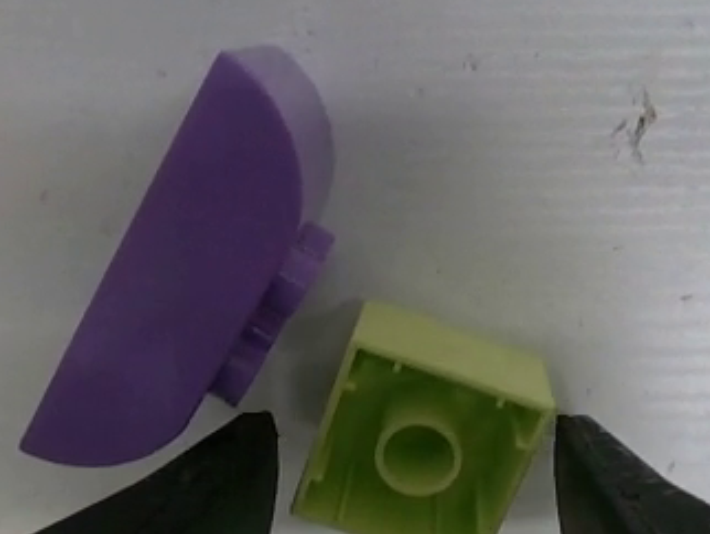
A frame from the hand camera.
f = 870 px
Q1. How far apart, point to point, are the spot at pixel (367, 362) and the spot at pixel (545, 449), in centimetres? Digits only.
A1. 3.8

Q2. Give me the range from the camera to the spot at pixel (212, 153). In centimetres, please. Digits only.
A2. 11.1

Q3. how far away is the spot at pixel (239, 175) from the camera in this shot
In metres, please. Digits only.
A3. 0.112

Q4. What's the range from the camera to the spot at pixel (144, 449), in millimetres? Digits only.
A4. 123

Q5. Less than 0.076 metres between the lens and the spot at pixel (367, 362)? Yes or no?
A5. no

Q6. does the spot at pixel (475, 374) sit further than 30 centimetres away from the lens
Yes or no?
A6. no

